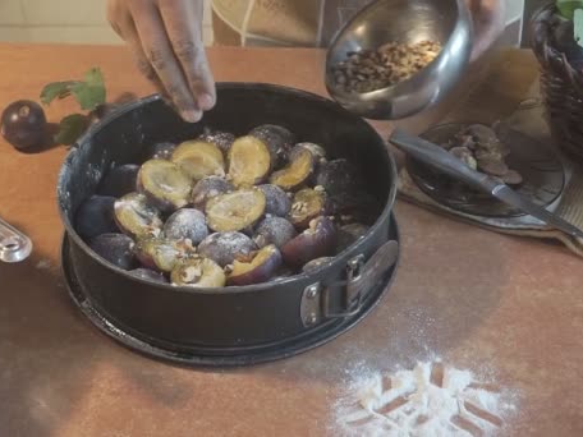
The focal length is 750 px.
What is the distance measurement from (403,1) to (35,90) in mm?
580

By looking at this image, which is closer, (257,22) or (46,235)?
(46,235)

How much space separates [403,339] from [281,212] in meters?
0.20

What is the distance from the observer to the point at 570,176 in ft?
3.11

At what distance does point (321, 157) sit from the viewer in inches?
36.1

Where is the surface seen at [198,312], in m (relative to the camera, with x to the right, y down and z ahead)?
(-0.09, 0.09, 0.69)

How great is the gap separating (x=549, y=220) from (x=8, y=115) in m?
0.71

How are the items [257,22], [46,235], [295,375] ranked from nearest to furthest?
[295,375]
[46,235]
[257,22]

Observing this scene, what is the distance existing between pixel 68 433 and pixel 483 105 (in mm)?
735

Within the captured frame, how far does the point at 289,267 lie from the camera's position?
791mm

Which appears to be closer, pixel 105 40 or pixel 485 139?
pixel 485 139

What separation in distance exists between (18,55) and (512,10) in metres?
0.81

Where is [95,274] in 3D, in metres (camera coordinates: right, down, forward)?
(-0.19, 0.05, 0.72)

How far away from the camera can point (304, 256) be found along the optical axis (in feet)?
2.54

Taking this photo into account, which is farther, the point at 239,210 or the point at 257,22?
the point at 257,22

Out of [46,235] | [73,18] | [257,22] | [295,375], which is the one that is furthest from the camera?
[73,18]

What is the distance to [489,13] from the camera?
3.04 ft

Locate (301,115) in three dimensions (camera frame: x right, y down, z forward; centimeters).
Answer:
(1, -13, 96)

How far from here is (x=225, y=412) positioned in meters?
0.70

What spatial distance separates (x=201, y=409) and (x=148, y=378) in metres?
0.07

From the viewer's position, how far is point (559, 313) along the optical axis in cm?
80

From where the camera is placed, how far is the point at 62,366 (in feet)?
2.40

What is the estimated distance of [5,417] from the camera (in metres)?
0.68
